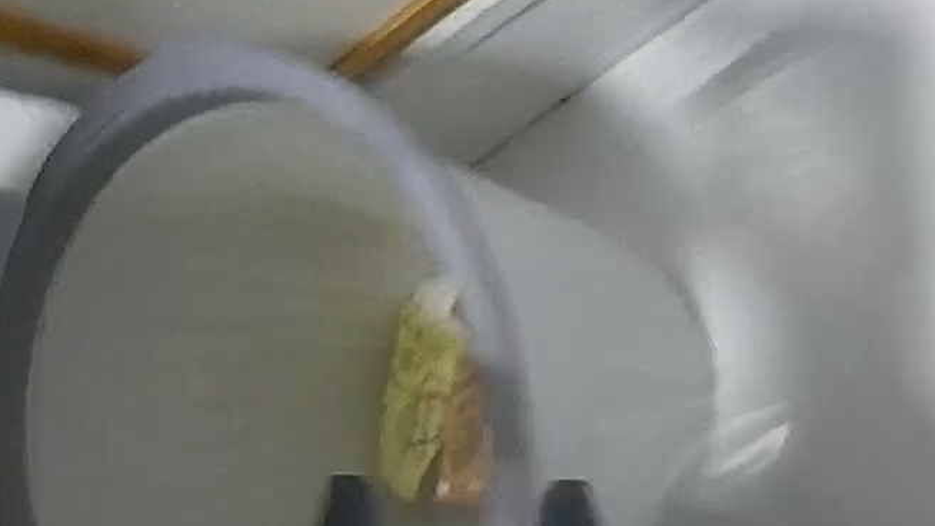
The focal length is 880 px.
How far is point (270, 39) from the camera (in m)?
0.276
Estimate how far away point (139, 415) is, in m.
0.301
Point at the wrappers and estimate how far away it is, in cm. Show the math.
Position in the image: (435, 418)
Opposite edges: (433, 280), (433, 505)
Apparent size = 505 - 280 = 225 px
Actual size ≈ 9.3 cm
Depth = focal length × actual size / apparent size = 880 × 9.3 / 225 = 36.4 cm
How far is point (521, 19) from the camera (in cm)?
31.5
